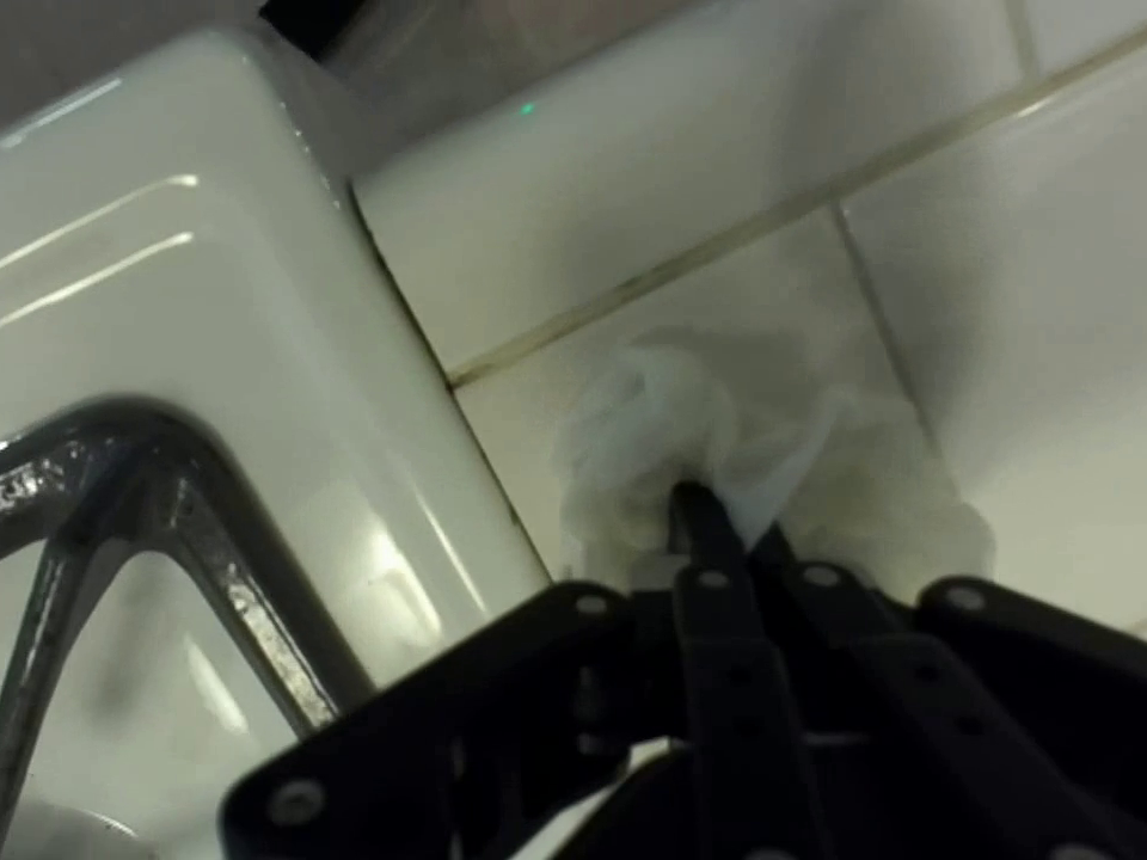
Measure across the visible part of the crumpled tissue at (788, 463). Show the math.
Physical span: about 7.7 cm
Edges: (554, 456), (946, 468)
Apparent span = sqrt((946 - 554)^2 + (468 - 456)^2) = 392 px
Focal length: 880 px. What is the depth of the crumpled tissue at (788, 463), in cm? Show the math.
Distance from the camera = focal length * physical span / apparent span = 880 * 7.7 / 392 = 17.3 cm
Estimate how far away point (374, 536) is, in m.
0.174
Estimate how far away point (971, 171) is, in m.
0.161
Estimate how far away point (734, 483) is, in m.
0.158
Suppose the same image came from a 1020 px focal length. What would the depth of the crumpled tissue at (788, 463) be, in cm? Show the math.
Distance from the camera = focal length * physical span / apparent span = 1020 * 7.7 / 392 = 20.0 cm
